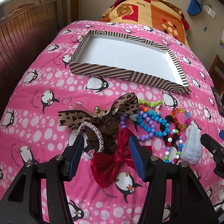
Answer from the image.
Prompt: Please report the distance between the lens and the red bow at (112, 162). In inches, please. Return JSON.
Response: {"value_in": 6.0}

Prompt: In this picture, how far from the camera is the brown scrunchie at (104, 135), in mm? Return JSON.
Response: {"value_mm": 166}

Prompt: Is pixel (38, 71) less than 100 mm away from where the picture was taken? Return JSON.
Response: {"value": false}

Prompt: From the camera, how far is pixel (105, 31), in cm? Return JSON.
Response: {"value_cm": 31.4}

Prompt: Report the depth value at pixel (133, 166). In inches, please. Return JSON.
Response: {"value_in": 6.1}

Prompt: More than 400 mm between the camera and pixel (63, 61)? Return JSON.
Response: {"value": false}

